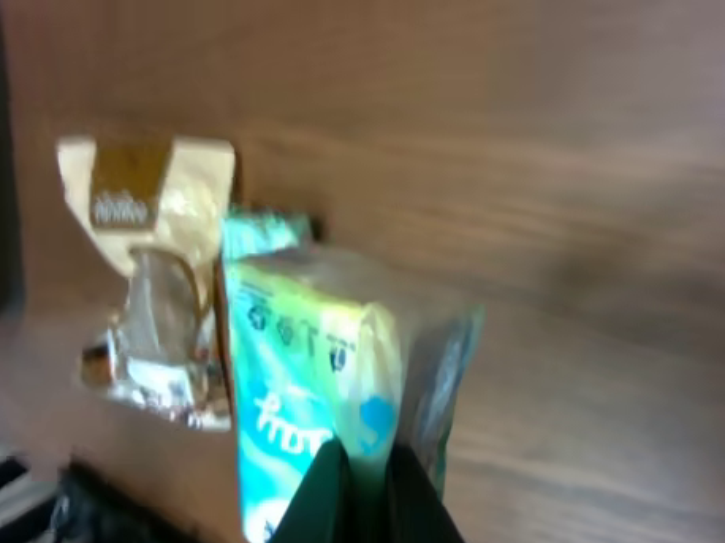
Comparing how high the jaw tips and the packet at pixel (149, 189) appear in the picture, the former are lower.
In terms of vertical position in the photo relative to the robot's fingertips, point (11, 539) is further down.
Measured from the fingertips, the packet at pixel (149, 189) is 0.316 meters away.
